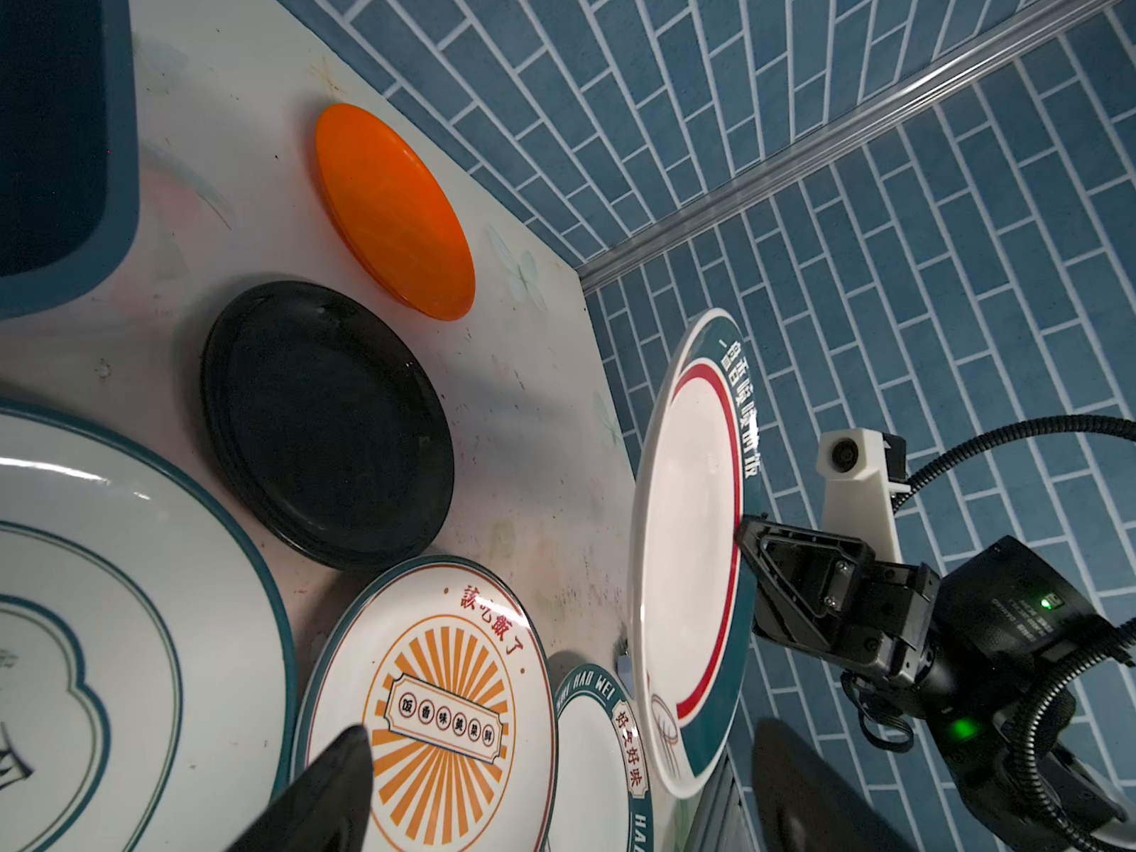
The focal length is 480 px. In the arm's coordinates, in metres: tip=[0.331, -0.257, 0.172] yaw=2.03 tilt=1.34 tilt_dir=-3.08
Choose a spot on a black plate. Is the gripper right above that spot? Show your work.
Black plate: pixel (326, 428)
Where the gripper would land: (148, 795)
Offset right in the picture: about 0.012 m
Offset up in the picture: about 0.157 m
Picture right, in the arm's axes = (cos(yaw), sin(yaw)) = (cos(2.03), sin(2.03)) = (-0.443, 0.896)
Picture up, in the arm's axes = (-sin(yaw), cos(yaw)) = (-0.896, -0.443)
Move = offset right * picture right + offset up * picture up = 0.012 * (-0.443, 0.896) + 0.157 * (-0.896, -0.443) = (-0.146, -0.059) m
New position = tip + move = (0.331, -0.257) + (-0.146, -0.059) = (0.185, -0.316) m
Length of the move = sqrt((-0.146)^2 + (-0.059)^2) = 0.157 m
Lined up (within 0.02 m)? 0.157 >= 0.02, so no
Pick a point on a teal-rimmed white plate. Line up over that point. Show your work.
Teal-rimmed white plate: pixel (690, 552)
Where the gripper would land: (148, 795)
Offset right in the picture: about 0.105 m
Offset up in the picture: about 0.083 m
Picture right, in the arm's axes = (cos(yaw), sin(yaw)) = (cos(2.03), sin(2.03)) = (-0.443, 0.896)
Picture up, in the arm's axes = (-sin(yaw), cos(yaw)) = (-0.896, -0.443)
Move = offset right * picture right + offset up * picture up = 0.105 * (-0.443, 0.896) + 0.083 * (-0.896, -0.443) = (-0.121, 0.057) m
New position = tip + move = (0.331, -0.257) + (-0.121, 0.057) = (0.210, -0.200) m
Length of the move = sqrt((-0.121)^2 + 0.057^2) = 0.134 m
Lined up to begin with (within 0.02 m)? 0.134 >= 0.02, so no
